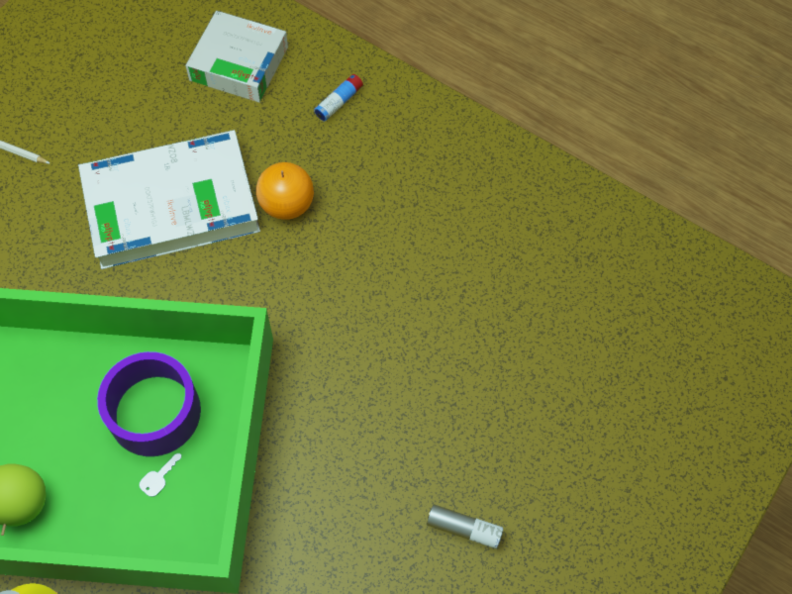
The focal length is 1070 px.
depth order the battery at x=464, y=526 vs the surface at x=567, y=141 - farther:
the surface at x=567, y=141
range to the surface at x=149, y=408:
42.4 in
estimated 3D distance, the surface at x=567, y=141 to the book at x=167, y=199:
47.4 in
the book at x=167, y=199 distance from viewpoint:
45.5 in
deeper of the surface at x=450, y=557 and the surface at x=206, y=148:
the surface at x=206, y=148
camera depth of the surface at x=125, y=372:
41.5 in
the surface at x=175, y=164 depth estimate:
46.2 in
